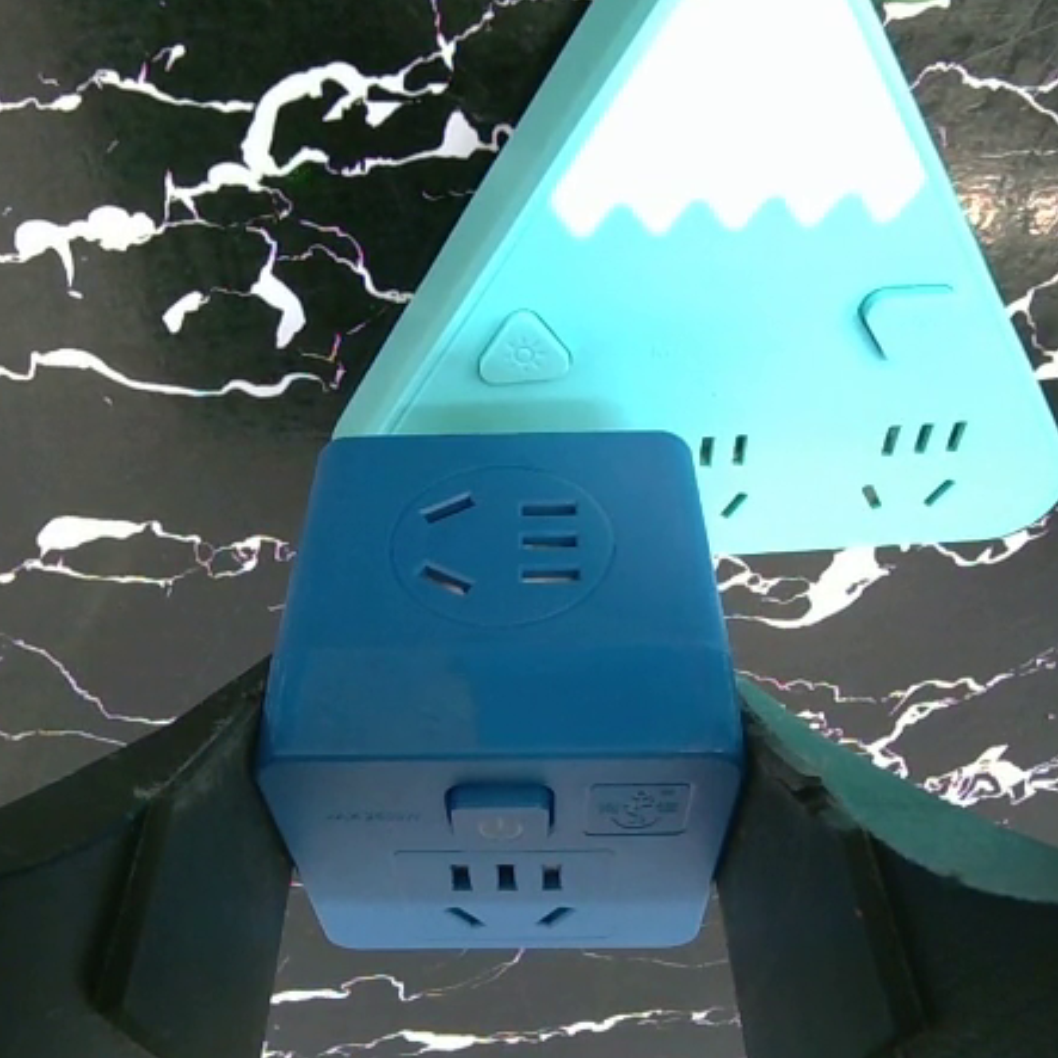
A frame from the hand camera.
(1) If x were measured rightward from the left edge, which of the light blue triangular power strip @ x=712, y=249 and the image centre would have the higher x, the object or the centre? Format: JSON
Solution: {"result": "the object"}
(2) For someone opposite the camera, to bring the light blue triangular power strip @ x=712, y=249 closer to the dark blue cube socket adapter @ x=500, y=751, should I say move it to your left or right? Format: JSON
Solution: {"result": "right"}
